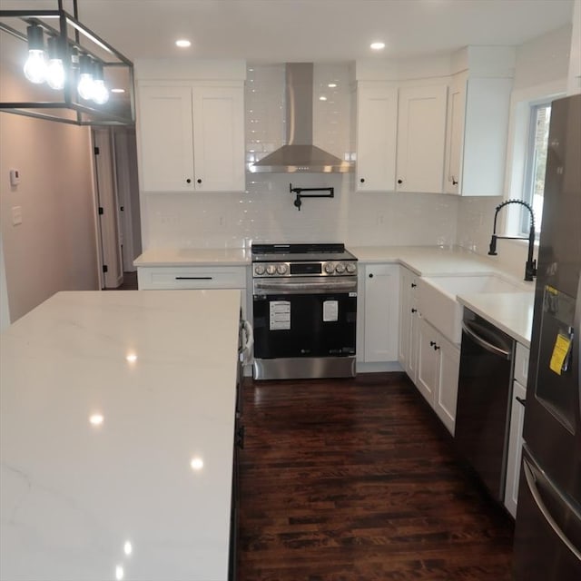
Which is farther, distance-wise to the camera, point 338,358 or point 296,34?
point 338,358

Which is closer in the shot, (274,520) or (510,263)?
(274,520)

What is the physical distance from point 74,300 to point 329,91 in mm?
2811

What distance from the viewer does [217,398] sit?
5.52 ft

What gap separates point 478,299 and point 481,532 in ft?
3.60

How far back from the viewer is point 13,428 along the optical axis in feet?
4.88

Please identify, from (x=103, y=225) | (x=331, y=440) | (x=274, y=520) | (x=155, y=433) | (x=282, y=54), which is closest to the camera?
(x=155, y=433)

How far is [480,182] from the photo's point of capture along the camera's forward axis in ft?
13.5

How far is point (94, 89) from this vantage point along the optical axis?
7.07ft

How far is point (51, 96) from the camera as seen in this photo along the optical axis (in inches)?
201

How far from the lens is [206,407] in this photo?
1620 millimetres

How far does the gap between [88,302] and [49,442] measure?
1.58 metres

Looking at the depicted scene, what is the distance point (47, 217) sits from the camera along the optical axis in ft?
16.7

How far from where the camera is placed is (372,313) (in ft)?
14.6

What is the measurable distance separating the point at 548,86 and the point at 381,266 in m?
1.63

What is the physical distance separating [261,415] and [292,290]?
97 cm

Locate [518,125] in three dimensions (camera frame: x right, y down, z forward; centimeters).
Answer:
(157, -114, 397)

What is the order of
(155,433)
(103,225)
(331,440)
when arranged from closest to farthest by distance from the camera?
(155,433)
(331,440)
(103,225)

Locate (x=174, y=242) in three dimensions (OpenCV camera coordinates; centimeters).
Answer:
(-98, -40, 489)

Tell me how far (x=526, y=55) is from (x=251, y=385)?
2996mm

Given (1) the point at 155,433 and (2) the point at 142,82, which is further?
(2) the point at 142,82

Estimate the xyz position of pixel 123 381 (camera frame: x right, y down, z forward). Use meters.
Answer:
(-0.53, 0.29, 1.83)

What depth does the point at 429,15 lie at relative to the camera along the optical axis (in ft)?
10.4
